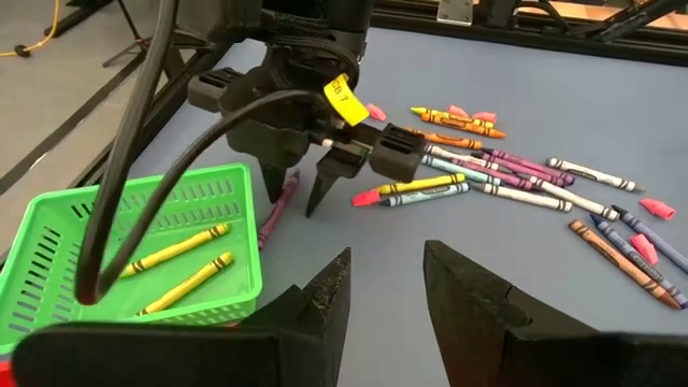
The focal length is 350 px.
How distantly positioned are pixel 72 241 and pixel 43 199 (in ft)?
0.12

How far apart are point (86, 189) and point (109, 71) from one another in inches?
85.17

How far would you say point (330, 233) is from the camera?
298mm

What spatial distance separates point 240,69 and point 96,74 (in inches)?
78.83

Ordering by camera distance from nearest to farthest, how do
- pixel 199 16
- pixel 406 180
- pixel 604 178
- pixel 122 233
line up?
pixel 199 16
pixel 406 180
pixel 122 233
pixel 604 178

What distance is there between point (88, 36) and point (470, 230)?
277.0 centimetres

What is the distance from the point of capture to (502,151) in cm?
35.6

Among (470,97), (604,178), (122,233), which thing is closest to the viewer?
(122,233)

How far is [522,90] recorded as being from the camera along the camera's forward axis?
43.0 cm

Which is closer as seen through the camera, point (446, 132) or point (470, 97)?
point (446, 132)

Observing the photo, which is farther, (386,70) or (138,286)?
(386,70)

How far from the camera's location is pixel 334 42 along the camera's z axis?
21.5 cm

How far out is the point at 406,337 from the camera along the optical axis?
0.808 feet

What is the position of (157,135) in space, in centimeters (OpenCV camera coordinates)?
(-20.2, -6.5, 36.9)

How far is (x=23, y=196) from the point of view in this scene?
1388mm

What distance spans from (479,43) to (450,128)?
20.0 cm

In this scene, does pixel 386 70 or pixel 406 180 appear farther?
pixel 386 70

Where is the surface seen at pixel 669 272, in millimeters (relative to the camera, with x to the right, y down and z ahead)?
(262, 62, 280)

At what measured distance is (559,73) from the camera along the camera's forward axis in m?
0.45

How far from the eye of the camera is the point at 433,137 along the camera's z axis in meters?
0.37

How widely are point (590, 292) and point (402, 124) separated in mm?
234

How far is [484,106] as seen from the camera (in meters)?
0.41

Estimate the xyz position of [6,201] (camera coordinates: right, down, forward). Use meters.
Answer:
(-1.353, 0.018, 1.371)
